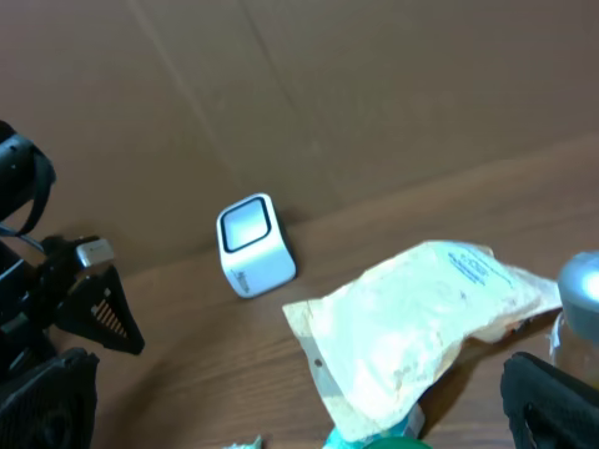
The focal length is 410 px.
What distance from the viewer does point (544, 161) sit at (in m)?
0.50

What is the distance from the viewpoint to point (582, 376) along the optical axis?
0.16 meters

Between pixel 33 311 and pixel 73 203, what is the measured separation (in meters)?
0.50

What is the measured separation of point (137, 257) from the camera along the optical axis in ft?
2.65

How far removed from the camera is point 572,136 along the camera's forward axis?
0.51 meters

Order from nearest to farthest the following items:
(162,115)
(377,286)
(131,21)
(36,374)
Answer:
1. (36,374)
2. (377,286)
3. (131,21)
4. (162,115)

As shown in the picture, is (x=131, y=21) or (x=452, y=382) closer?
(x=452, y=382)

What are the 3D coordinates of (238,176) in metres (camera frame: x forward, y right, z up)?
(0.653, -0.096, 0.077)

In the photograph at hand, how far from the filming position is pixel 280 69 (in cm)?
54.4

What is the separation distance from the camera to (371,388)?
303mm

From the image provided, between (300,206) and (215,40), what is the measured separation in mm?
273

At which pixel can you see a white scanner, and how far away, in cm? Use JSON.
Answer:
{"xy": [256, 245], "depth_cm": 52.9}

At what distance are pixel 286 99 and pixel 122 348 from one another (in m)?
0.38

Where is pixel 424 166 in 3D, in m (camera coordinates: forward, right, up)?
(0.578, 0.181, 0.084)

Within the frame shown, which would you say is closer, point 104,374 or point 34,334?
point 34,334

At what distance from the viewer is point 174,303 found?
641 millimetres

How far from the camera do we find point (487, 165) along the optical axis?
552mm

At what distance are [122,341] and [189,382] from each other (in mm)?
147
